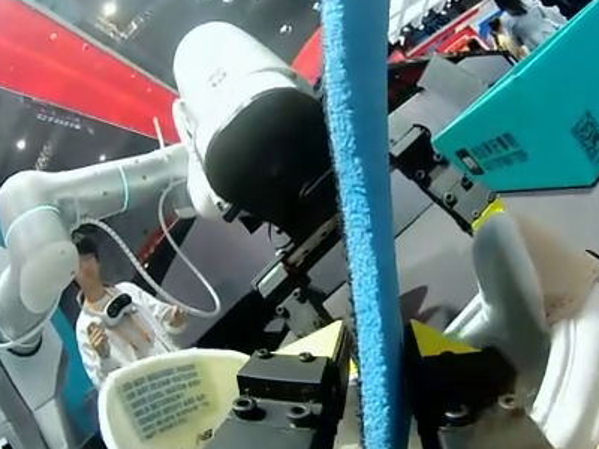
> Let me check the distance from the surface at (464, 14) to the surface at (301, 333).
Options: 893 centimeters | 502 centimeters
893 centimeters
> The surface at (286, 35) and the surface at (301, 333): which of them is farther from the lens?
Options: the surface at (301, 333) | the surface at (286, 35)
the surface at (286, 35)
> How far off is the surface at (464, 14) from whoever took this picture?
Options: 600 centimeters | 289 centimeters
600 centimeters
> I'm wondering how far the surface at (135, 124) is from the surface at (304, 5).
Options: 437 centimeters | 679 centimeters
437 centimeters
> From where the camera stands, is the surface at (304, 5) or the surface at (590, 231) closer?
Options: the surface at (590, 231) | the surface at (304, 5)
the surface at (590, 231)
